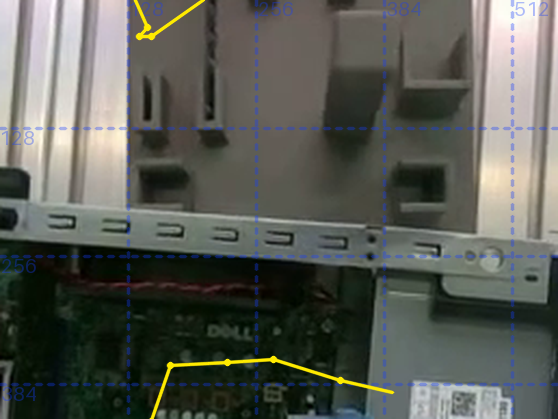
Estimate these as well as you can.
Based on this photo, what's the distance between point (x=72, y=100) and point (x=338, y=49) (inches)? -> Looks like 8.5in.
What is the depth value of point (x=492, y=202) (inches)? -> Roughly 20.7in from the viewpoint.
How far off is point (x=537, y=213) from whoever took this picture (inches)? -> Somewhere near 20.7in.
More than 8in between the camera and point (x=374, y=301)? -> yes
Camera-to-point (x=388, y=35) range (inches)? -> Close to 15.4in.
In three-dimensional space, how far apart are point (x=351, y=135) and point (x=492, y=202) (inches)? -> They're about 3.7in apart.
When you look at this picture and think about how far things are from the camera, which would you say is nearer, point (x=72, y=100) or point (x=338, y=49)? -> Point (x=338, y=49), by the look of it.
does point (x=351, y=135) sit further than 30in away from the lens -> no
